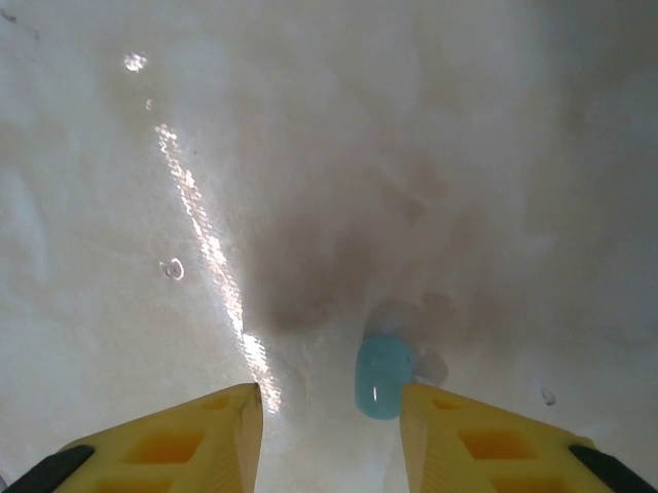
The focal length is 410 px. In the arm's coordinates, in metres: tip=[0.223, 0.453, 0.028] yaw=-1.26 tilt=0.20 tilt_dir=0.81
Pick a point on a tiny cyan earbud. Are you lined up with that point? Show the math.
Tiny cyan earbud: at (382, 375)
Spot straight below the gripper: (337, 363)
Error right in the image: about 0.011 m
Error up in the image: about 0.005 m (measured in the arm's xy plane; from this camera angle, the point appears below the landing spot)
Image right, in the arm's axes = (cos(yaw), sin(yaw)) = (cos(-1.26), sin(-1.26)) = (0.306, -0.952)
Image up, in the arm's axes = (-sin(yaw), cos(yaw)) = (0.952, 0.306)
Move = error right * image right + error up * image up = 0.011 * (0.306, -0.952) + 0.005 * (0.952, 0.306) = (0.008, -0.009) m
New position = tip + move = (0.223, 0.453) + (0.008, -0.009) = (0.231, 0.444) m
Distance to move = sqrt(0.008^2 + (-0.009)^2) = 0.012 m
Lined up (within 0.02 m)? 0.012 < 0.02, so yes
